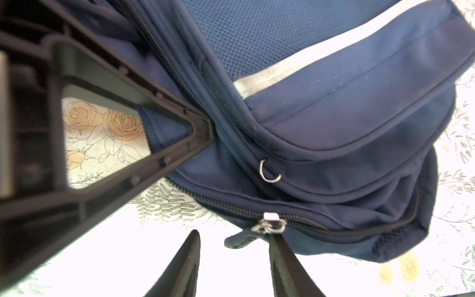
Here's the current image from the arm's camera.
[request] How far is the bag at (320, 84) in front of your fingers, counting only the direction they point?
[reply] 4.1 cm.
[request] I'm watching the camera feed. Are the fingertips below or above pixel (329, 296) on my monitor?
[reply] Above.
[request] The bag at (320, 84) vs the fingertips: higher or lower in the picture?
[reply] Higher.
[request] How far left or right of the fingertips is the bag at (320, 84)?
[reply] Right by 5.3 cm.
